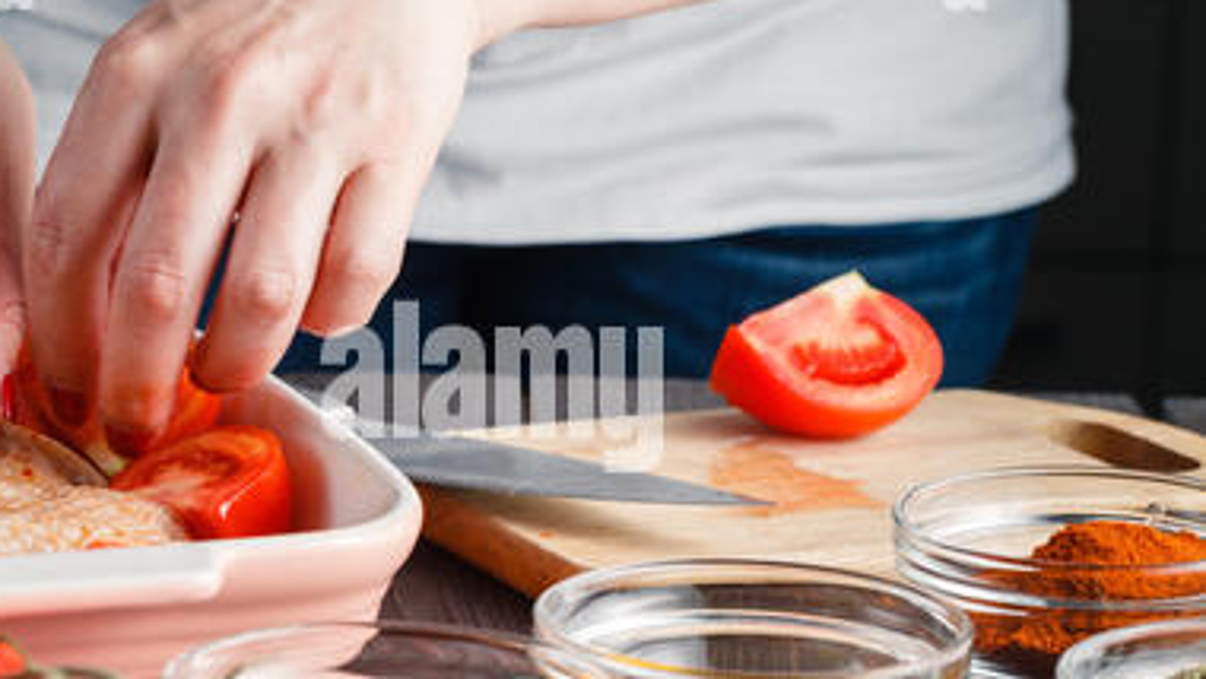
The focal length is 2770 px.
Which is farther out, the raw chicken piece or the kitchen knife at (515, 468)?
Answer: kitchen knife
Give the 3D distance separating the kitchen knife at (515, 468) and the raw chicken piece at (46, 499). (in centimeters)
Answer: 18.6
